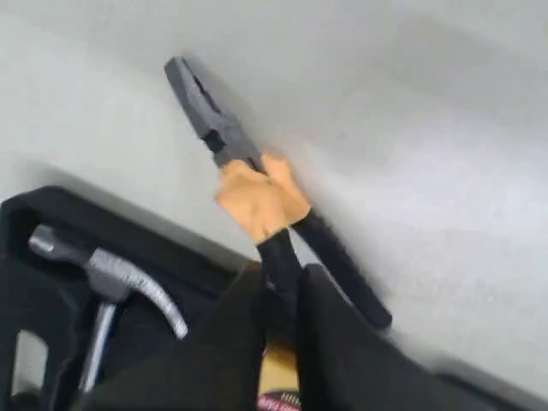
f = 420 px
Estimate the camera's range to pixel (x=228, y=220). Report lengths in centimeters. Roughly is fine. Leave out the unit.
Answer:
21
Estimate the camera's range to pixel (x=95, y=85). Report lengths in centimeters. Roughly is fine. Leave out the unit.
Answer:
20
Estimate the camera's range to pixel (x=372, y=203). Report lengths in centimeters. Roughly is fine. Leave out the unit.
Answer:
19
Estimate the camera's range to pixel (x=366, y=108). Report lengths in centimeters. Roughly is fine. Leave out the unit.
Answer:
17
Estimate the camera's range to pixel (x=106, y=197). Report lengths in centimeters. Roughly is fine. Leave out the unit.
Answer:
22
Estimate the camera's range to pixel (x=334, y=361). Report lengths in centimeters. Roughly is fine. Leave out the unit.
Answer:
7
